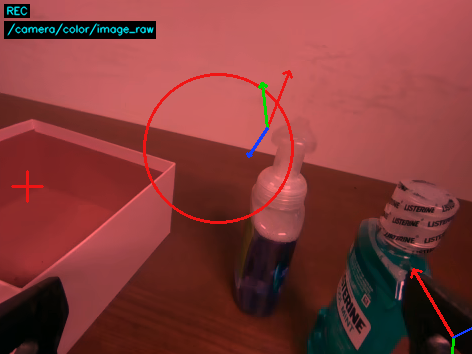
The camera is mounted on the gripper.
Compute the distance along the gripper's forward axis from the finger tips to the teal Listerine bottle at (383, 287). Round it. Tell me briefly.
Close to 7 cm.
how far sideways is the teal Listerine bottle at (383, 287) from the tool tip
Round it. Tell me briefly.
9 cm right, approximately.
